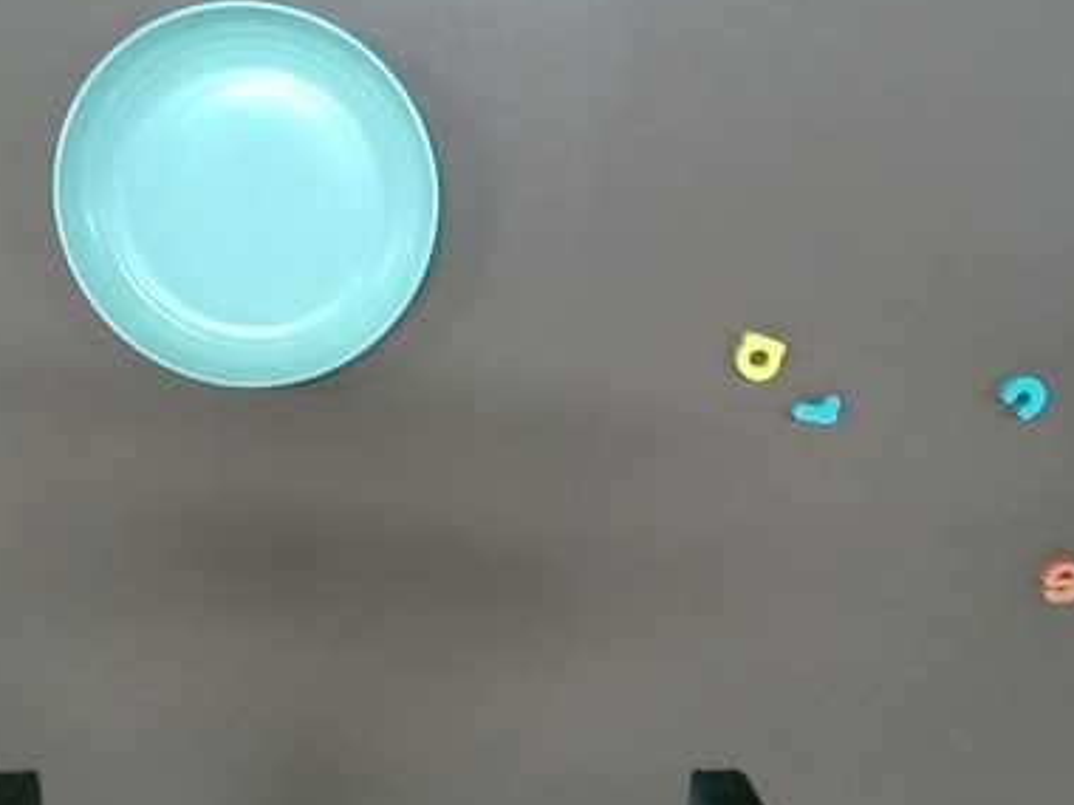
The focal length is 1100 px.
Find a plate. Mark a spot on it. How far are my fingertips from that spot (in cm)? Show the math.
Where the fingertips would meet: pixel (369, 793), depth ≈ 16.4 cm
Plate: pixel (244, 168), depth ≈ 57.8 cm
Ahead = object depth - fingertip depth = 57.8 - 16.4 = 41.4 cm
Right of the fingertips ≈ -9.2 cm
Down from the fingertips ≈ -17.4 cm
Straight-line distance = sqrt(ahead^2 + right^2 + down^2) = sqrt(41.4^2 + (-9.2)^2 + (-17.4)^2) = 45.8 cm
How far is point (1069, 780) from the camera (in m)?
0.68
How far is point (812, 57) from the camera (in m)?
0.58
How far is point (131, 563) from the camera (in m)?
0.63
